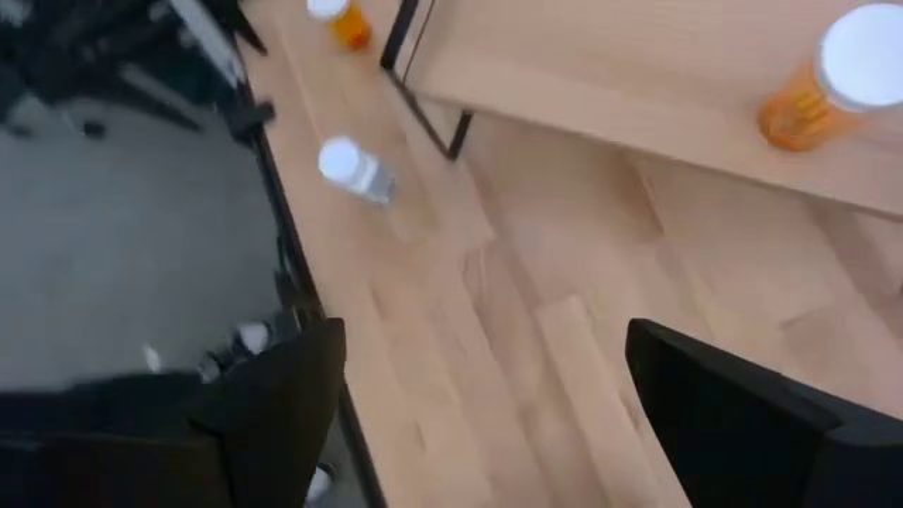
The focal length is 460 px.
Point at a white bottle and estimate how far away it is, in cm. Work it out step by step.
Position in the image: (353, 170)
Edge pixels: (347, 191), (366, 153)
Span in pixels = sqrt((366 - 347)^2 + (191 - 153)^2) = 42 px
True span: about 3.8 cm
Depth = focal length * true span / span in pixels = 460 * 3.8 / 42 = 41.6 cm
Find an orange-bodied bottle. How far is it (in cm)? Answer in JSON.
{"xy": [844, 85], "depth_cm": 19.3}
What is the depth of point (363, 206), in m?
0.483
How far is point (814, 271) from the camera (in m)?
0.374
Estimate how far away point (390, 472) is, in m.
0.435
